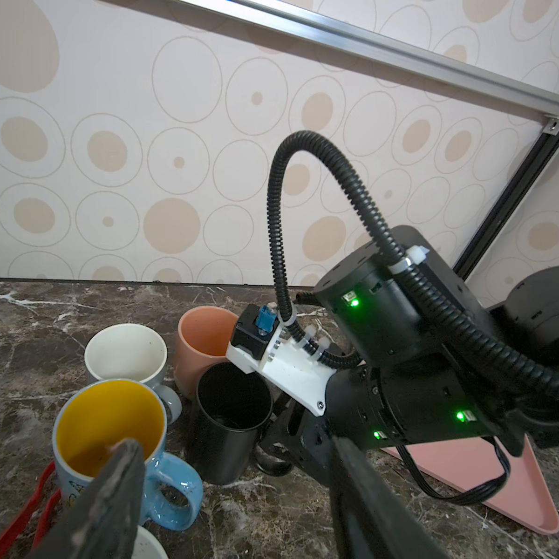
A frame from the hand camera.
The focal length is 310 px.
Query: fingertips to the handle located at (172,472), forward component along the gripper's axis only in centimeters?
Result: approx. 9.6 centimeters
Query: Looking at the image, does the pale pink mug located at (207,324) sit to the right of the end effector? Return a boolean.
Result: false
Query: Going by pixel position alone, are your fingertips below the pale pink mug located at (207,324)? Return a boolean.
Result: true
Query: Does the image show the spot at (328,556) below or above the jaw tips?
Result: below
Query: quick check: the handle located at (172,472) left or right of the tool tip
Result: left
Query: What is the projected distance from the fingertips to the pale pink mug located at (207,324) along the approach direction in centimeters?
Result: approx. 29.7 centimeters
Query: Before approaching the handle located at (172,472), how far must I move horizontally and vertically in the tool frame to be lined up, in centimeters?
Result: left by 4.8 centimeters, down by 15.0 centimeters
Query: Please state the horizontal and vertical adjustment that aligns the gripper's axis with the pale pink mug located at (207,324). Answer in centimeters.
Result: left by 3.5 centimeters, down by 15.7 centimeters
